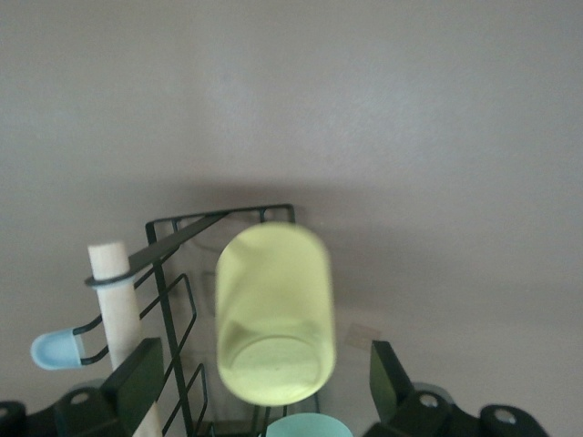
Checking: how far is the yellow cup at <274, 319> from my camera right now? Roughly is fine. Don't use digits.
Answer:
seventeen centimetres
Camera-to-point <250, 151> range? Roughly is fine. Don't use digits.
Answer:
thirty centimetres
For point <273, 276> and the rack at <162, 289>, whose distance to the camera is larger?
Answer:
the rack at <162, 289>
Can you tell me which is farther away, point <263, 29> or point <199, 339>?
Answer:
point <199, 339>
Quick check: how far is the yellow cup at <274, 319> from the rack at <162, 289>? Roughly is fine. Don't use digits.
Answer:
nineteen centimetres
